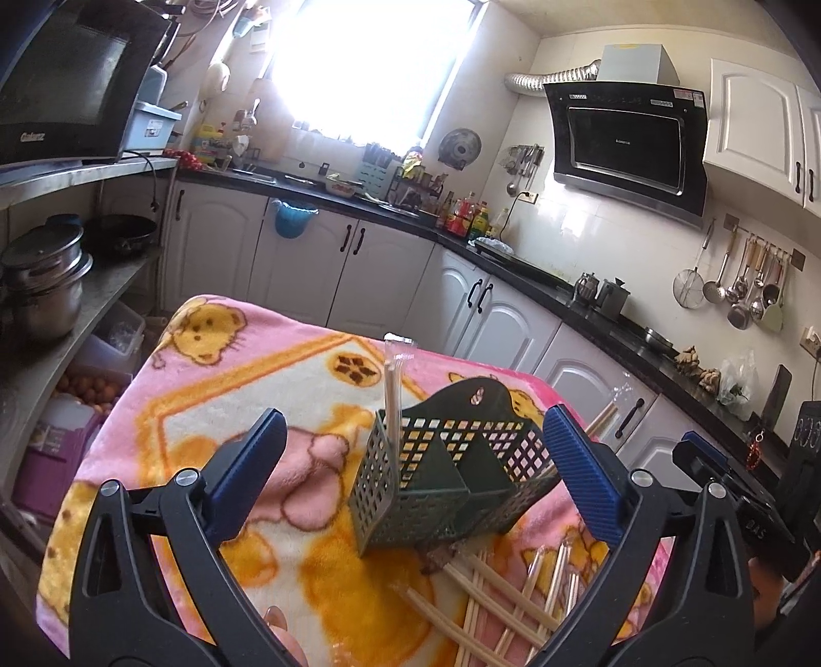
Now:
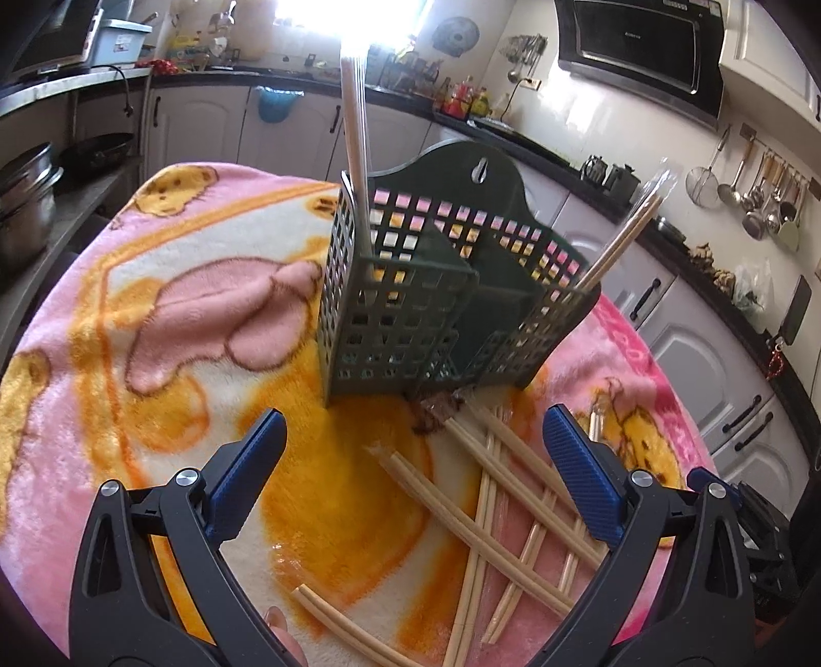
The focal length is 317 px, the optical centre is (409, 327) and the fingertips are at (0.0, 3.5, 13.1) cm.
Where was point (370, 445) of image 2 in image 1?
[392, 583]
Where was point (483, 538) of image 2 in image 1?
[468, 639]
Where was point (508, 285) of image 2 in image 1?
[491, 488]
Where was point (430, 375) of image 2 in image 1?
[434, 536]
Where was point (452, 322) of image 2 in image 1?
[451, 513]
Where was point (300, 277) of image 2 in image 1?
[333, 453]
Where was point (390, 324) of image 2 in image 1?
[410, 516]
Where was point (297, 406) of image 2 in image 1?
[340, 557]
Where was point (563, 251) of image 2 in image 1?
[538, 439]
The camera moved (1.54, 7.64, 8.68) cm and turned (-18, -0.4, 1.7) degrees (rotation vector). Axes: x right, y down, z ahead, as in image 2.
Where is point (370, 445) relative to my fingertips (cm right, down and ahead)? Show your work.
In image 1: (392, 583)
Lens distortion: significant, but it mostly cancels in the depth
With the camera's turn undone = (392, 583) rotated by (18, 0.4, -1.7) degrees = (402, 448)
Disparity in x = 402 - 370 = 32 px
Pixels from centre = 402 - 409 = -7 px
Depth = (focal length · move right - pixels from centre · move ahead) / disparity = (317 · 1.54 - (-7) · 8.68) / 32 = (488.18 - (-60.76)) / 32 = 548.94 / 32 = 17.2 cm
Right of the camera ≈ -2.2 cm
Down from the camera ≈ 6.8 cm
From the fingertips = (right, down, depth) - fingertips = (-2.2, 6.8, 17.2) - (0.0, 3.5, 13.1) = (-2.2, 3.3, 4.1) cm
Is that point where the fingertips would close? no
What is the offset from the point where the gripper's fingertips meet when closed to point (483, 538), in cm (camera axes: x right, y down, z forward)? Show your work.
In image 1: (468, 639)
Lens distortion: too large to triangulate
Depth ≈ 14.6 cm
Right of the camera ≈ 4.1 cm
Down from the camera ≈ 11.9 cm
From the fingertips = (right, down, depth) - fingertips = (4.1, 11.9, 14.6) - (0.0, 3.5, 13.1) = (4.1, 8.4, 1.5) cm
Is that point where the fingertips would close? no
